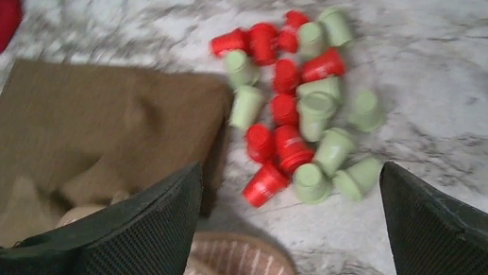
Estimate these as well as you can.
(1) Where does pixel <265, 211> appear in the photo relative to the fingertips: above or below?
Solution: below
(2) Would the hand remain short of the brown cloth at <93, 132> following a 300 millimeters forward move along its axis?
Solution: no
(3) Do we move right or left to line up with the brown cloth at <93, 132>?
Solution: left
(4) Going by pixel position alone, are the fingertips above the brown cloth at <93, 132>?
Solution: no
